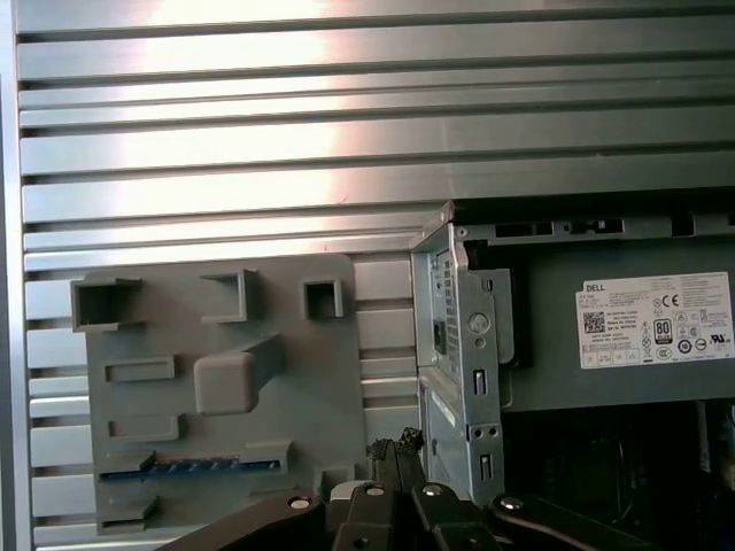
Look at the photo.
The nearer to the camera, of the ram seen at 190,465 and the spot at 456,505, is the spot at 456,505.
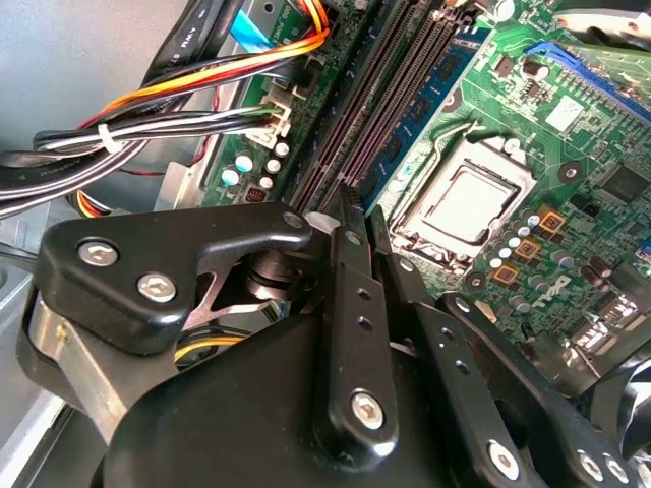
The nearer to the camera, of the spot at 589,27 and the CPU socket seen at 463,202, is the spot at 589,27.
